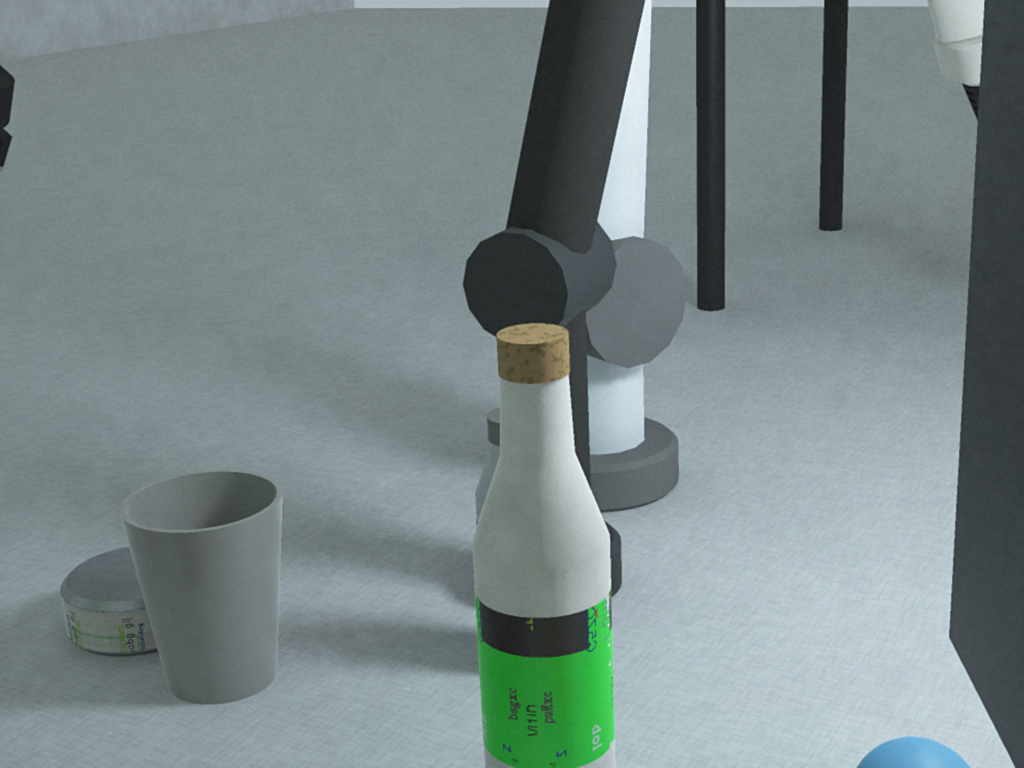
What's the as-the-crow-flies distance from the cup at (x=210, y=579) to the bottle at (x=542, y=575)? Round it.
22 cm
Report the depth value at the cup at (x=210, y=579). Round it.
76 cm
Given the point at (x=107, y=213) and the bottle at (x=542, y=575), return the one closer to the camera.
the bottle at (x=542, y=575)
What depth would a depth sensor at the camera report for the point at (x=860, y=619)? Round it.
85 cm
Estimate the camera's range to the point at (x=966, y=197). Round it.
194 cm
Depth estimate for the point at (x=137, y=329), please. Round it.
150 cm
